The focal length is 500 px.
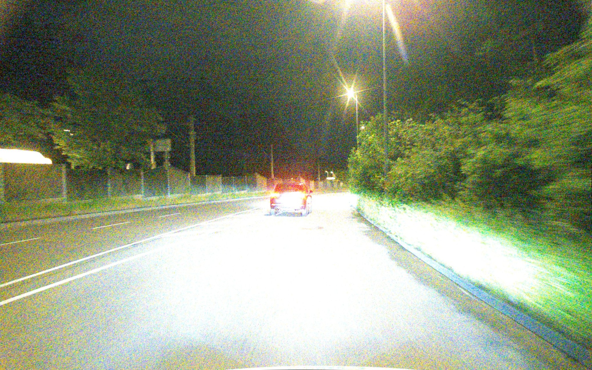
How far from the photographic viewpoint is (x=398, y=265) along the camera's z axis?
9.86 metres

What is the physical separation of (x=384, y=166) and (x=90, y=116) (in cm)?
1517

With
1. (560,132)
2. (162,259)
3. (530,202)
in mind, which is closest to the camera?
(560,132)

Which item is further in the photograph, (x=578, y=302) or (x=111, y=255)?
(x=111, y=255)

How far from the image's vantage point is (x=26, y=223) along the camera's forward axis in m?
18.3

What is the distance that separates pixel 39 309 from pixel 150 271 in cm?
270

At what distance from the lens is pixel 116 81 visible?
90.9ft

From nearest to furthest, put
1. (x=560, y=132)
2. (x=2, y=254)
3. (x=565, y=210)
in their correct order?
(x=560, y=132)
(x=565, y=210)
(x=2, y=254)

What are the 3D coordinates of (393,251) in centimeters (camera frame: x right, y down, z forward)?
(226, 160, 1208)

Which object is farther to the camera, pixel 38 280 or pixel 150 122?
pixel 150 122

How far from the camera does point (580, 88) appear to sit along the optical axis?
16.9ft

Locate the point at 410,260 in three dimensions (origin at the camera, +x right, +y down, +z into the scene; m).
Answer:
(2.32, 1.58, 10.54)

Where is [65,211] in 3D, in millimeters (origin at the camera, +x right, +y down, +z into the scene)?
(-10125, 1230, 21413)

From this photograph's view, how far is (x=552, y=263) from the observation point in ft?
17.2

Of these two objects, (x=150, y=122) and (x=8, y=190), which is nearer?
(x=8, y=190)

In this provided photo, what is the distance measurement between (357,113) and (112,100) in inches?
1314

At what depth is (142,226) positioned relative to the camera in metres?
18.2

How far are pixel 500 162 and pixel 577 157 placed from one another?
370 centimetres

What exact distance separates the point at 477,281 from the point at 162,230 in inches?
468

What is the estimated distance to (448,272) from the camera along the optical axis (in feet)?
28.9

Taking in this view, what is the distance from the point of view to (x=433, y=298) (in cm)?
705

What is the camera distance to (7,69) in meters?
60.6

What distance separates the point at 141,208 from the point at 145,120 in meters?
4.79
